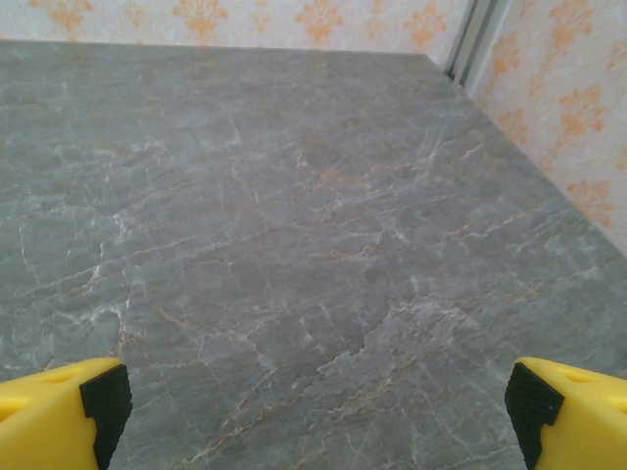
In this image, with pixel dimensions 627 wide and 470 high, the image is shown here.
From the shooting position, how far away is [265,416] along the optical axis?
17.6 cm

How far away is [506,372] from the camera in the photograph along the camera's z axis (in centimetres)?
20.5

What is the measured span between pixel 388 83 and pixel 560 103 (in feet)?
0.600

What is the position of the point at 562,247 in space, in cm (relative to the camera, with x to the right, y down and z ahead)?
(18.2, 1.1, 28.2)

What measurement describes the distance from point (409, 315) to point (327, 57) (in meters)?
0.377

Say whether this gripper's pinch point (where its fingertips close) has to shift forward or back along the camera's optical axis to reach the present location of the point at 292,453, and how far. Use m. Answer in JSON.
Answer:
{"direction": "forward", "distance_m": 0.073}

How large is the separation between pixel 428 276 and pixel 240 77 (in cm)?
30.1

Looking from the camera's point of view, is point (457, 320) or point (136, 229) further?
point (136, 229)

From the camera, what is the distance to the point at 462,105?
0.431m

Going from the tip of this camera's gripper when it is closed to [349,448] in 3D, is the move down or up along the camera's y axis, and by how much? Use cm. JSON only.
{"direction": "down", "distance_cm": 6.2}

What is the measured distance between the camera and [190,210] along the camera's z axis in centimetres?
26.4

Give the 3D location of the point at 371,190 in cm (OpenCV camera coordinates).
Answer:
(4.3, -3.3, 30.3)

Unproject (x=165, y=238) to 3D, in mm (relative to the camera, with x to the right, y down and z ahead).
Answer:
(-97, 4, 243)

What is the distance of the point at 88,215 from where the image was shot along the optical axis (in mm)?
249

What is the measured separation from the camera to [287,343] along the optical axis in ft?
0.665

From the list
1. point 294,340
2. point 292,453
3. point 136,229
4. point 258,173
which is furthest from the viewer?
point 258,173

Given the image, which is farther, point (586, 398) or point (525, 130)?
point (525, 130)

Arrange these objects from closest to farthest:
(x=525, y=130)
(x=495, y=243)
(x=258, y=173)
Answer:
1. (x=495, y=243)
2. (x=258, y=173)
3. (x=525, y=130)

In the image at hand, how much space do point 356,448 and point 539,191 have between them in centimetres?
27.0

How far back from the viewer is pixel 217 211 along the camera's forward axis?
266 mm

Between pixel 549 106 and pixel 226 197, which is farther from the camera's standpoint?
pixel 549 106

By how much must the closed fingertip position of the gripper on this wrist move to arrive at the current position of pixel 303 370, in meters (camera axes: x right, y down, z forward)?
(-0.008, 0.035, 0.100)

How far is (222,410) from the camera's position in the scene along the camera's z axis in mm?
175

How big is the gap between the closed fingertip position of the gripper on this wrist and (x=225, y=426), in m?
0.102

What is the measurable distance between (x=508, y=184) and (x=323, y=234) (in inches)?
7.12

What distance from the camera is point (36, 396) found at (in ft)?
0.228

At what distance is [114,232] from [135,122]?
13.2 centimetres
